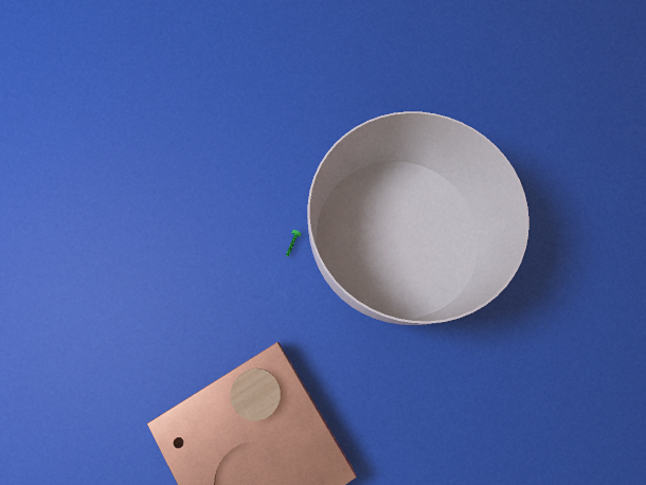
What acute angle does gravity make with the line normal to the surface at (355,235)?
0 degrees.
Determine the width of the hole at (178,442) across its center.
0.7 centimetres.
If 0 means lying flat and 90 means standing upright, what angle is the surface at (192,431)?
0 degrees.
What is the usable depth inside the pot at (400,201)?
6.5 centimetres.
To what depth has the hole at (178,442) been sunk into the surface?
1.2 centimetres.
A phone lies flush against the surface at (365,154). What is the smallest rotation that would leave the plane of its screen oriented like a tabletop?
83 degrees.
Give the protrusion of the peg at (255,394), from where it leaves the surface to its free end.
0.6 centimetres.
